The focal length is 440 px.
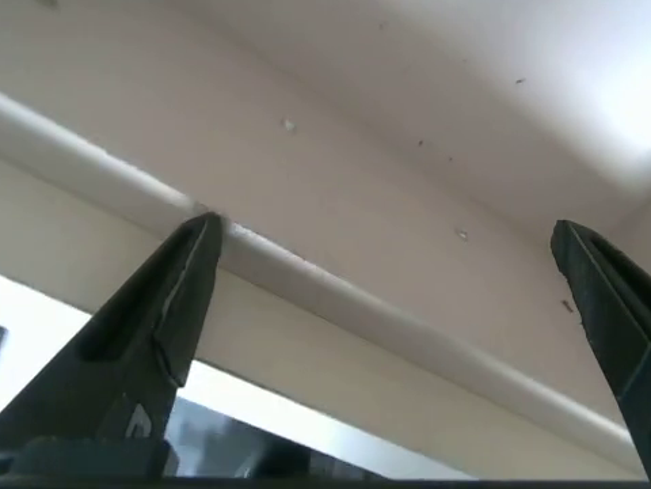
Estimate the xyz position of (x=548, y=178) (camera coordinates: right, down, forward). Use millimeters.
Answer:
(137, -40, 262)

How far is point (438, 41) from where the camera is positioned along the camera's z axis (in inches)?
8.90

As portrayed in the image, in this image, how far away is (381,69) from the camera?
234mm

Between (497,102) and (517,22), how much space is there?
0.134ft

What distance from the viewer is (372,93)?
24.1cm

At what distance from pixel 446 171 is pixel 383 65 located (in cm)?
7.2

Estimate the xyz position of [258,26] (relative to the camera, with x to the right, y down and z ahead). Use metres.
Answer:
(-0.033, -0.109, 0.225)

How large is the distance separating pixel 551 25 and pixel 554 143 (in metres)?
0.07

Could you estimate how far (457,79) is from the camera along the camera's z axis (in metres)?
0.24

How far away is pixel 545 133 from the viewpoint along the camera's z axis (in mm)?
249

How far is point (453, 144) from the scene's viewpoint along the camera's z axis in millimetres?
254

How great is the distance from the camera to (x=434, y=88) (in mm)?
239

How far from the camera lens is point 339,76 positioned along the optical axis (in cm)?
23.6

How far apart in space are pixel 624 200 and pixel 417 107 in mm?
145

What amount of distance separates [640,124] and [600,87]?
0.116 ft

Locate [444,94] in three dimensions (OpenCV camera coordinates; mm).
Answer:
(66, -83, 240)

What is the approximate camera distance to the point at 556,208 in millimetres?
270

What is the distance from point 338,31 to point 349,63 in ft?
0.05
